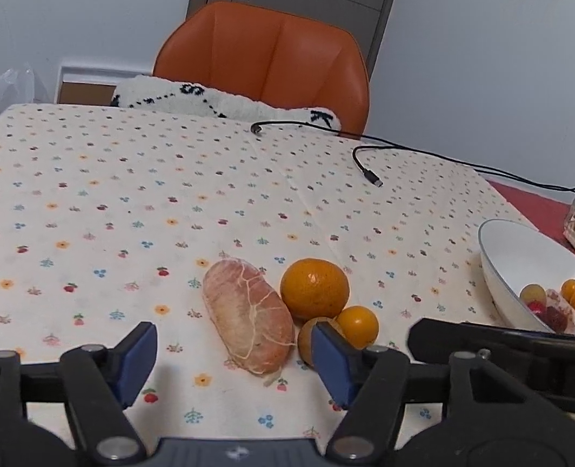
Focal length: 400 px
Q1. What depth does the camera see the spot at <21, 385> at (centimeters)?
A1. 7.2 cm from the camera.

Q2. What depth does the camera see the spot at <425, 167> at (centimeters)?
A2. 56.9 cm from the camera.

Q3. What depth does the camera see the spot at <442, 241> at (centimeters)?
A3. 37.2 cm from the camera.

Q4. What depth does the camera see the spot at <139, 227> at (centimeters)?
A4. 25.7 cm from the camera.

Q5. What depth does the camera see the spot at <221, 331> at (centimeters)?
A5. 19.7 cm from the camera.

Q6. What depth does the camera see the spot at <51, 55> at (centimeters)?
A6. 131.2 cm from the camera.

